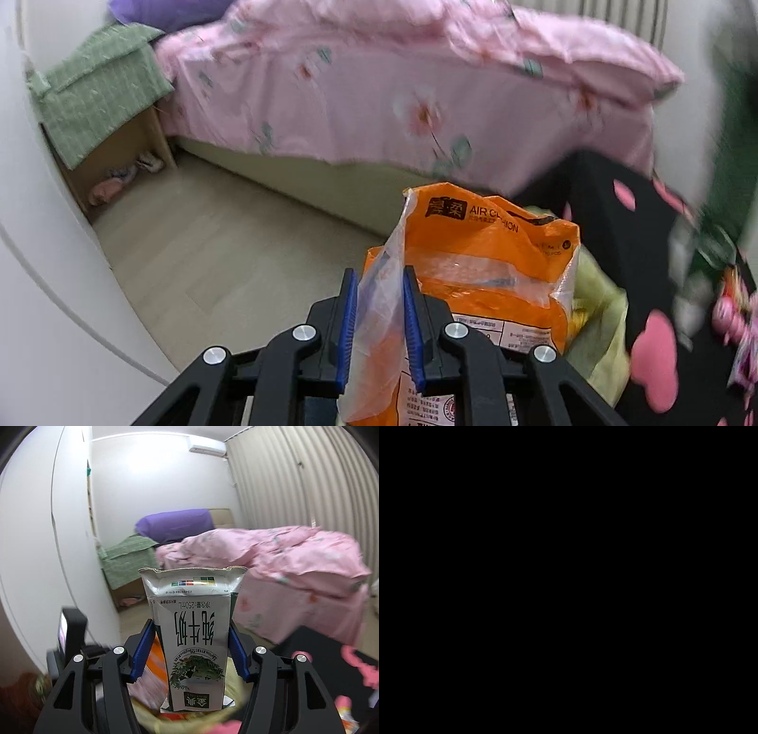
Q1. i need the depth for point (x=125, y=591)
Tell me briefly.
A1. Seen from the camera, point (x=125, y=591) lies at a depth of 184.4 centimetres.

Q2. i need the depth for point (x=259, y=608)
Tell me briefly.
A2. Seen from the camera, point (x=259, y=608) lies at a depth of 53.4 centimetres.

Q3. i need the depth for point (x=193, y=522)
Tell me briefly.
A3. Seen from the camera, point (x=193, y=522) lies at a depth of 196.9 centimetres.

